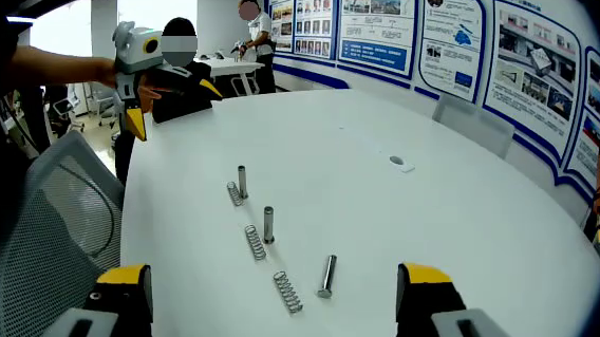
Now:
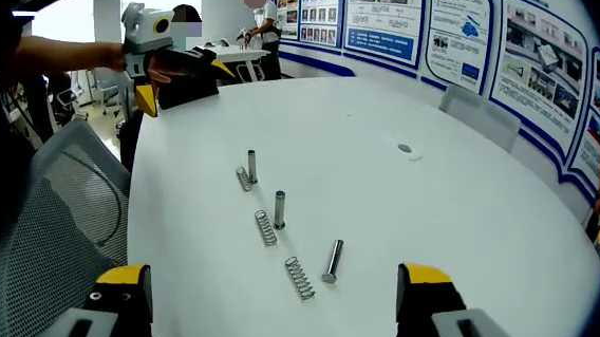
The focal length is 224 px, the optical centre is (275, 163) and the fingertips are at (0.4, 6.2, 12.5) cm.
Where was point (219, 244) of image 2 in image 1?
[210, 258]
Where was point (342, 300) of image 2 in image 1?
[336, 313]
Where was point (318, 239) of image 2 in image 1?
[309, 253]
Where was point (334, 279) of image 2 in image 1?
[329, 294]
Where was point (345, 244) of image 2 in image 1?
[338, 259]
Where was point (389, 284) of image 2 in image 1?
[383, 296]
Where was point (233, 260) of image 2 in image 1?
[224, 274]
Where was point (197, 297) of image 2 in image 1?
[190, 308]
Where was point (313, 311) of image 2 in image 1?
[303, 323]
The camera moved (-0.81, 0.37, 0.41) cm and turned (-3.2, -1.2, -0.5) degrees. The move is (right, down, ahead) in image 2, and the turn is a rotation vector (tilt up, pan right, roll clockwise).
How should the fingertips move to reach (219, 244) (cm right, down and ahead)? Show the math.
Match in image 1: (210, 258)
Lens distortion: small
Corrected for the turn = (210, 258) rotated by (3.2, 1.2, 0.5) degrees = (216, 243)
Shift in x = 216 - 219 = -3 px, too small to triangulate
Estimated depth ≈ 26.5 cm
Right of the camera ≈ -7.1 cm
Down from the camera ≈ 10.4 cm
Offset = (right, down, depth) - fingertips = (-7.1, 10.4, 26.5) - (0.4, 6.2, 12.5) = (-7.5, 4.2, 14.0) cm
Between the fingers? no
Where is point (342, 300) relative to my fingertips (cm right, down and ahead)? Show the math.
Match in image 1: (336, 313)
Lens distortion: too large to triangulate
Estimated depth ≈ 20.2 cm
Right of the camera ≈ 7.3 cm
Down from the camera ≈ 14.9 cm
Offset = (right, down, depth) - fingertips = (7.3, 14.9, 20.2) - (0.4, 6.2, 12.5) = (6.9, 8.7, 7.7) cm
Between the fingers? no
